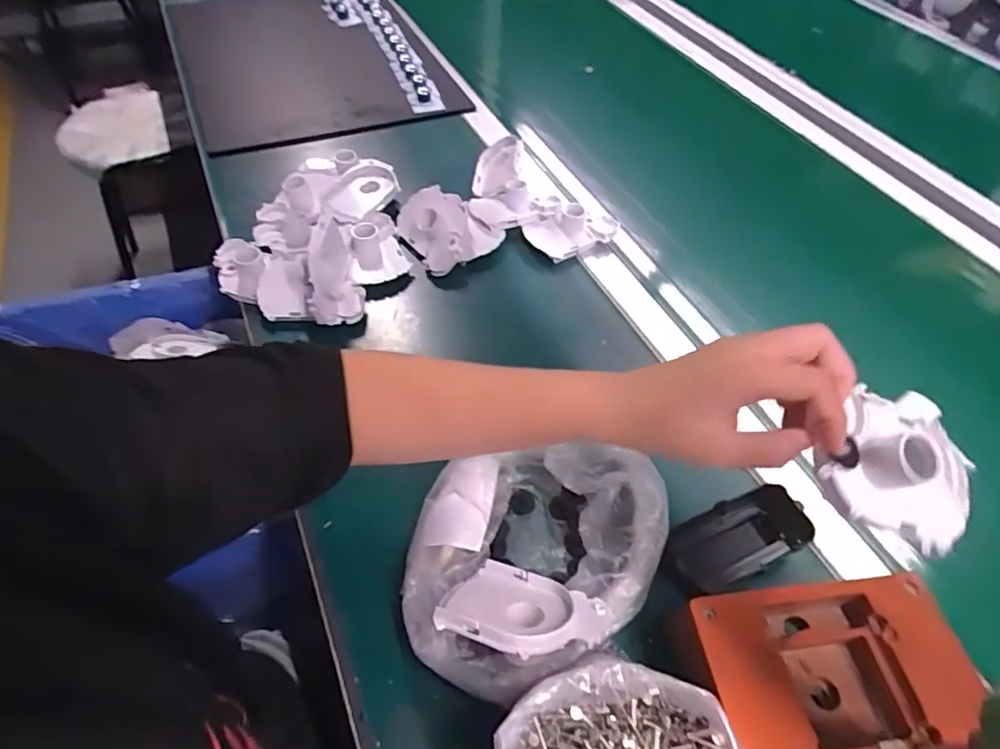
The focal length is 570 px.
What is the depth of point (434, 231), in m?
0.599
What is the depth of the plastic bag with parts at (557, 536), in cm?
39.6
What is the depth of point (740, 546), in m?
0.411
